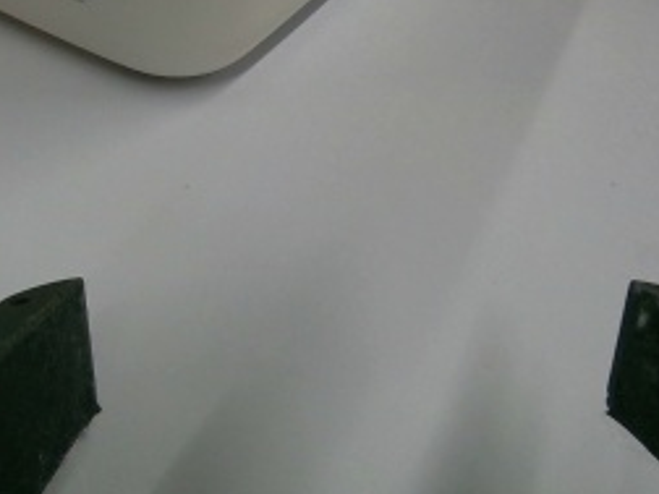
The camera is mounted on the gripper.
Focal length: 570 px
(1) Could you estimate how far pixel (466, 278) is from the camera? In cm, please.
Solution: 15.8
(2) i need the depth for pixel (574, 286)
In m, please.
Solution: 0.162
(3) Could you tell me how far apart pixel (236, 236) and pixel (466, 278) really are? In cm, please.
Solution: 6.4
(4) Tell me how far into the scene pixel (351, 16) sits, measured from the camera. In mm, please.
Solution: 230
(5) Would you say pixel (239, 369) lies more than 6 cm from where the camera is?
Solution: yes
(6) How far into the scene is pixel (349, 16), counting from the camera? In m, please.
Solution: 0.230
